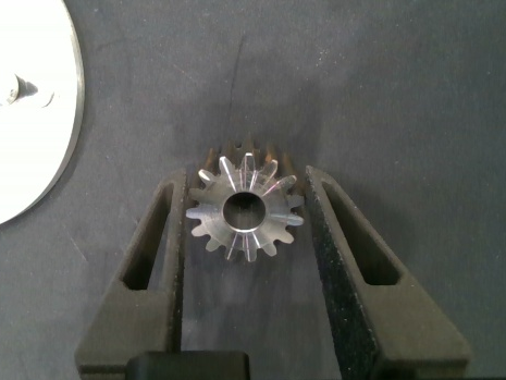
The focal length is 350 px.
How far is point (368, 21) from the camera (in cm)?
13.0
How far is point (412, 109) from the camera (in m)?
0.136
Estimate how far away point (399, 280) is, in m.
0.078
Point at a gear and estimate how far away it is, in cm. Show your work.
Position in the image: (245, 213)
Edge pixels: (244, 155), (244, 257)
Size in pixels = 257 - 155 = 102 px
True size ~ 3.6 cm
Distance from the camera = focal length * true size / size in pixels = 350 * 3.6 / 102 = 12.4 cm
